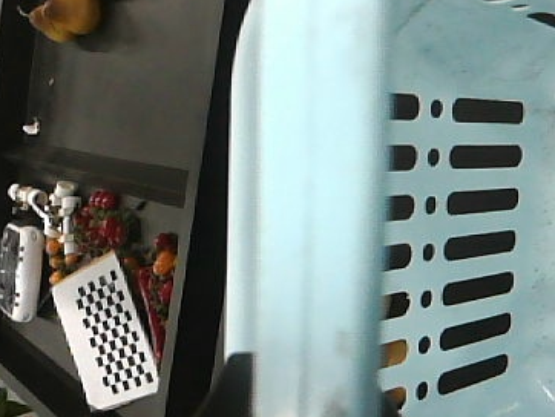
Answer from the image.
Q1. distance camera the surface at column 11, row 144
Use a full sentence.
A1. The surface at column 11, row 144 lies at roughly 142 cm from the camera.

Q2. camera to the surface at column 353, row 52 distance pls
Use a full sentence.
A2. The estimated depth of the surface at column 353, row 52 from the camera is 9 cm.

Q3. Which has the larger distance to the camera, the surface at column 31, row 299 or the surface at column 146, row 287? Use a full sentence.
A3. Of the surface at column 31, row 299 and the surface at column 146, row 287, the more distant from the viewpoint is the surface at column 31, row 299.

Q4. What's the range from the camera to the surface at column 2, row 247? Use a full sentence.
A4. The depth of the surface at column 2, row 247 is 142 cm.

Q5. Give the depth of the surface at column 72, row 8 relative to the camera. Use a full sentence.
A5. The distance between the lens and the surface at column 72, row 8 is 121 cm.

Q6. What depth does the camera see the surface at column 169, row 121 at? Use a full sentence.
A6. From the viewpoint of this photo, the surface at column 169, row 121 is 108 cm away.

